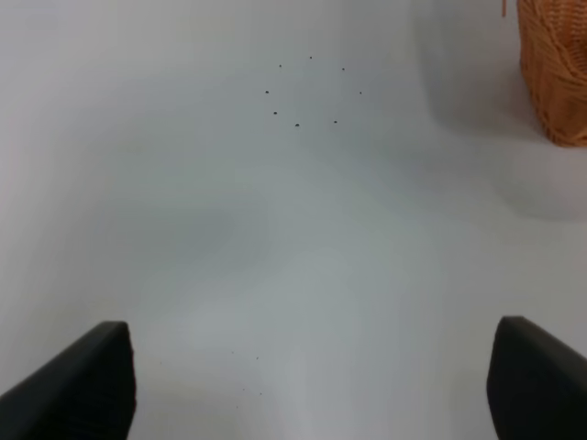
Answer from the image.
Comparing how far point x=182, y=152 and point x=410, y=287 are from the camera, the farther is point x=182, y=152.
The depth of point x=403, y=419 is 35.4 centimetres.
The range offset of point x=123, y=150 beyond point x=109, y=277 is 6.3 centimetres.
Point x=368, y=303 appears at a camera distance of 39.6 centimetres.
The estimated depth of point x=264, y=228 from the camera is 42.9 centimetres.
